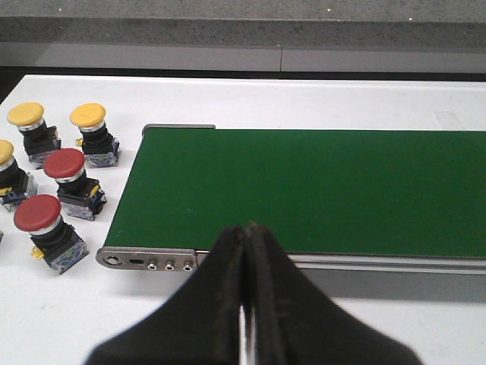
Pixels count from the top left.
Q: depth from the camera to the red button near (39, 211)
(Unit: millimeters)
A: Close to 320 mm.
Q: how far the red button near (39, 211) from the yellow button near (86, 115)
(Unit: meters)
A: The distance is about 0.131 m.
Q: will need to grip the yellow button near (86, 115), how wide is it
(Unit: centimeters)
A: 3.6 cm wide.
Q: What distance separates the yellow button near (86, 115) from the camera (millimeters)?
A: It's 412 mm away.
